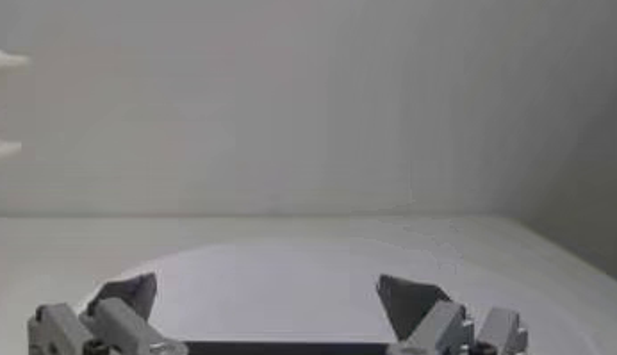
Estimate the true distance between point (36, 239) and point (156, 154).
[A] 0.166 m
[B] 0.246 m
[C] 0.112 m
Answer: [A]
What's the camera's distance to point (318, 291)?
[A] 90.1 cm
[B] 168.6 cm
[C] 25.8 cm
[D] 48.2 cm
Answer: [D]
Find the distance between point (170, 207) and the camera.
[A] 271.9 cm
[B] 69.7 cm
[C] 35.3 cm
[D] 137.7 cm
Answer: [B]
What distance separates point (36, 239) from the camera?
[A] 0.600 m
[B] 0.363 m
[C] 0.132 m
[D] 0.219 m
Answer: [A]
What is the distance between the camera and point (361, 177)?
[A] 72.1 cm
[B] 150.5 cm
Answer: [A]
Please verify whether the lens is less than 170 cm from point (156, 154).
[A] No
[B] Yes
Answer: [B]
